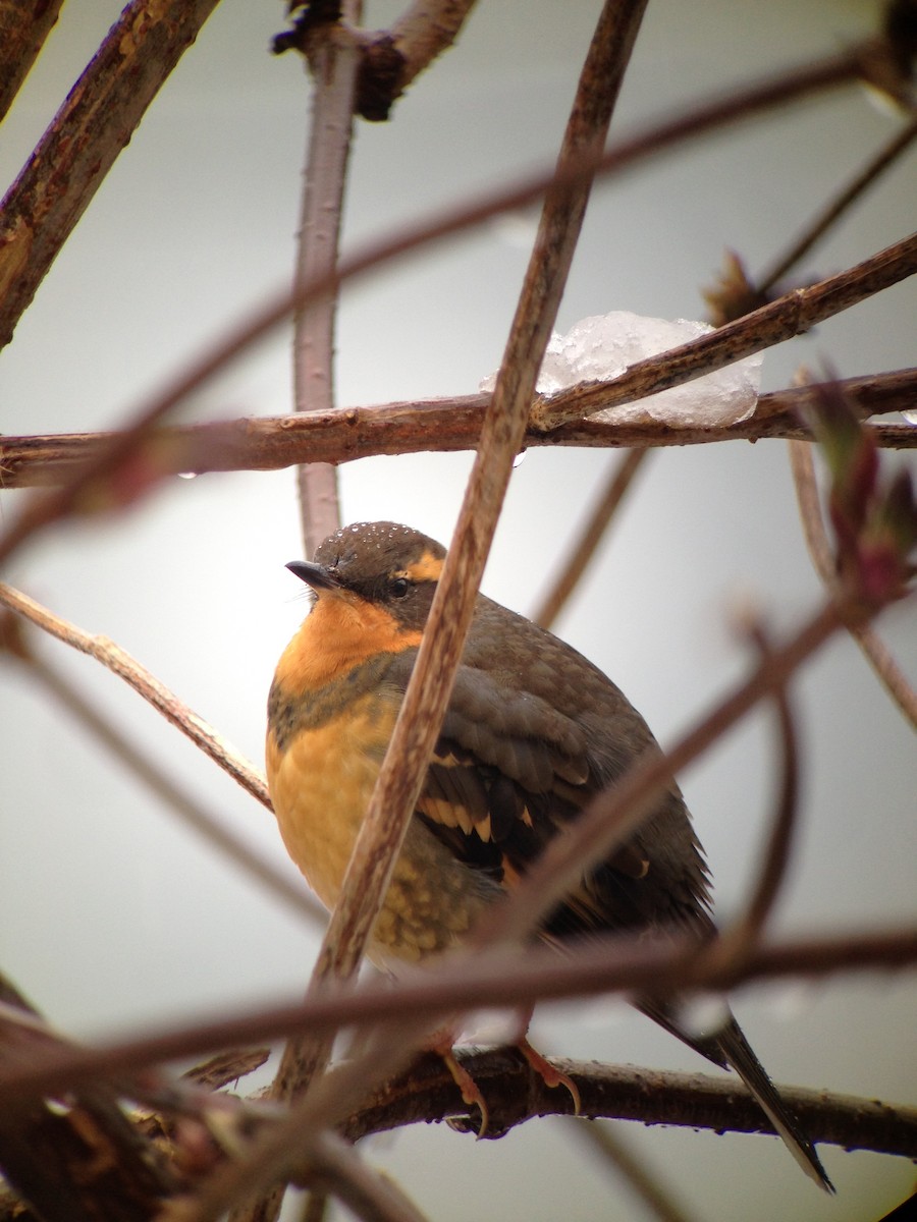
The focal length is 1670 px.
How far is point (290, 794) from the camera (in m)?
0.432
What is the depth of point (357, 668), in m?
0.461
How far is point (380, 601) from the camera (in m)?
0.473
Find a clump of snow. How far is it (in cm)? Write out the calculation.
Location: (640, 342)
Endpoints: (488, 379), (757, 396)
Size in pixels = √((757 − 488)² + (396 − 379)²) = 270 px
Physical size ≈ 5.9 cm
Distance = focal length × physical size ÷ size in pixels = 1670 × 5.9 ÷ 270 = 36.5 cm
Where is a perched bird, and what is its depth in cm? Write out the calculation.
Location: (477, 776)
Endpoints: (291, 570), (829, 1181)
Size in pixels = √((829 − 291)² + (1181 − 570)²) = 814 px
Physical size ≈ 21.3 cm
Distance = focal length × physical size ÷ size in pixels = 1670 × 21.3 ÷ 814 = 43.7 cm
